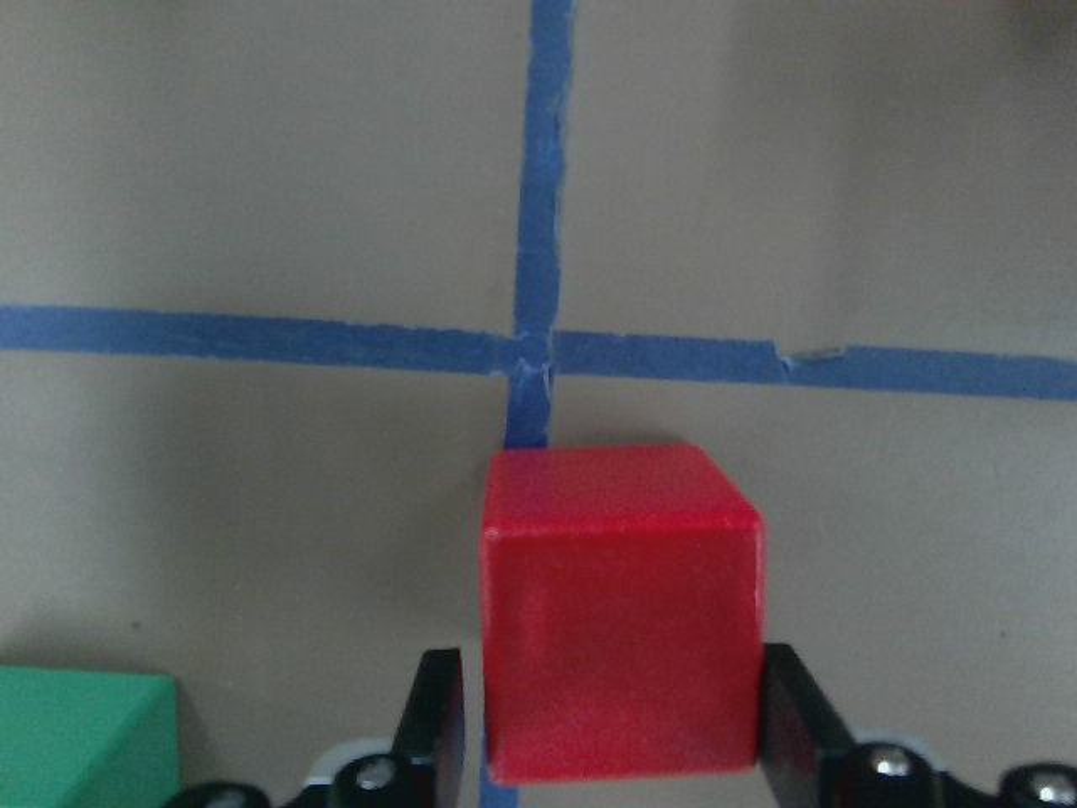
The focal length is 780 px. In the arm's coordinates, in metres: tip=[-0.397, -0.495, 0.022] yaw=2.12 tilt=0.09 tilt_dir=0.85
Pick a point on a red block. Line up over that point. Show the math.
Red block: at (623, 554)
Where the gripper would land: (603, 686)
Offset right in the image ≈ 0.002 m
Offset up in the image ≈ 0.038 m
Image right, in the arm's axes = (cos(yaw), sin(yaw)) = (cos(2.12), sin(2.12)) = (-0.522, 0.853)
Image up, in the arm's axes = (-sin(yaw), cos(yaw)) = (-0.853, -0.522)
Move = offset right × image right + offset up × image up = 0.002 × (-0.522, 0.853) + 0.038 × (-0.853, -0.522) = (-0.033, -0.018) m
Goal = tip + move = (-0.397, -0.495) + (-0.033, -0.018) = (-0.430, -0.513) m
Distance to move = √((-0.033)² + (-0.018)²) = 0.038 m
Already lined up (within 0.02 m)? 0.038 ≥ 0.02, so no
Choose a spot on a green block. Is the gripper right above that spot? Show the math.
Green block: at (88, 739)
Where the gripper would land: (603, 686)
Offset right in the image ≈ -0.107 m
Offset up in the image ≈ -0.011 m
Image right, in the arm's axes = (cos(yaw), sin(yaw)) = (cos(2.12), sin(2.12)) = (-0.522, 0.853)
Image up, in the arm's axes = (-sin(yaw), cos(yaw)) = (-0.853, -0.522)
Move = offset right × image right + offset up × image up = -0.107 × (-0.522, 0.853) + (-0.011) × (-0.853, -0.522) = (0.065, -0.086) m
Goal = tip + move = (-0.397, -0.495) + (0.065, -0.086) = (-0.332, -0.581) m
Distance to move = √(0.065² + (-0.086)²) = 0.108 m
Lined up (within 0.02 m)? 0.108 ≥ 0.02, so no
